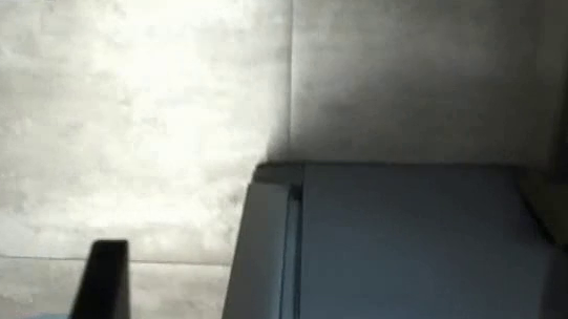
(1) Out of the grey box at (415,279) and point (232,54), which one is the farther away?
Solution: Point (232,54)
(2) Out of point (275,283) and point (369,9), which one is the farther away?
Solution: Point (369,9)
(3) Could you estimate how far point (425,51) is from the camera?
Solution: 94.0 cm
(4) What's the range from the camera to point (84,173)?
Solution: 101.3 cm
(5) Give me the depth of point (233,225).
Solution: 103.0 cm
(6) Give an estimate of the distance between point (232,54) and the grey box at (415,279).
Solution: 38.1 cm
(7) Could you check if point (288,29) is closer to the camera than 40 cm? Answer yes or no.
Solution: No
